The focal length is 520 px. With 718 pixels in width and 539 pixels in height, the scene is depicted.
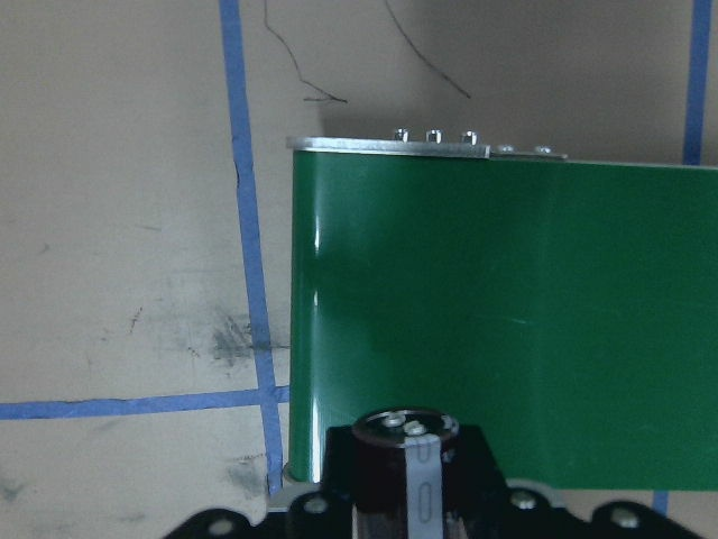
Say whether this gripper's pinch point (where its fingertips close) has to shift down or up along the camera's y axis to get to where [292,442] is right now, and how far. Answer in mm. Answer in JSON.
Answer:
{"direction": "down", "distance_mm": 23}

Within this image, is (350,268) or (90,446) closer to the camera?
(350,268)

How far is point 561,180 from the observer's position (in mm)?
218

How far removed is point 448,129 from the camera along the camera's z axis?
279 millimetres

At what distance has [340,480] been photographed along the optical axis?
12.5cm

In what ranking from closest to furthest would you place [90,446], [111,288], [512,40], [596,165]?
[596,165], [512,40], [111,288], [90,446]

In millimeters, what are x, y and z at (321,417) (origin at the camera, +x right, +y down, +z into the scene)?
(-19, 67, 236)

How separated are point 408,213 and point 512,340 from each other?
0.074 m

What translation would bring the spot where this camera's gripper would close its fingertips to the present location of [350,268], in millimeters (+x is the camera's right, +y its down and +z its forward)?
(-18, -58, 63)

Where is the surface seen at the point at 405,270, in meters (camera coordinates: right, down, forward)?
(0.018, 0.001, 0.224)

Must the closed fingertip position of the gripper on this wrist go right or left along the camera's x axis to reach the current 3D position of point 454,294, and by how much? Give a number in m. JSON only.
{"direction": "right", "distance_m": 0.028}

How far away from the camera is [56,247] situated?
287 millimetres

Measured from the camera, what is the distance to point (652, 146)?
0.931 feet

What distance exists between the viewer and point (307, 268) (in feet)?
0.732

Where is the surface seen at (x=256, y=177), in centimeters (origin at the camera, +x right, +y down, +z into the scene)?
(-5.8, -4.9, 28.2)

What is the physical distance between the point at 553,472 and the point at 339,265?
0.141 meters

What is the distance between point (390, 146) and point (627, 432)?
17.2cm

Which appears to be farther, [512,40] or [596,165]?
[512,40]

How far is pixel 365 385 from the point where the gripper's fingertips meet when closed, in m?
0.075

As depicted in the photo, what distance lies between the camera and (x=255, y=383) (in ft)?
1.007

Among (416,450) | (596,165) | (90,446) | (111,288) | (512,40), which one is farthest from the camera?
(90,446)

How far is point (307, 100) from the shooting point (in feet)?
0.900

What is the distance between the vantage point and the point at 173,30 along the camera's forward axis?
266 mm

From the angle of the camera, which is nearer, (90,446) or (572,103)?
(572,103)

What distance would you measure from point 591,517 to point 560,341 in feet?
0.439

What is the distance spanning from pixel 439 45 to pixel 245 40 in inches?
3.96

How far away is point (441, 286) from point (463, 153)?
0.057m
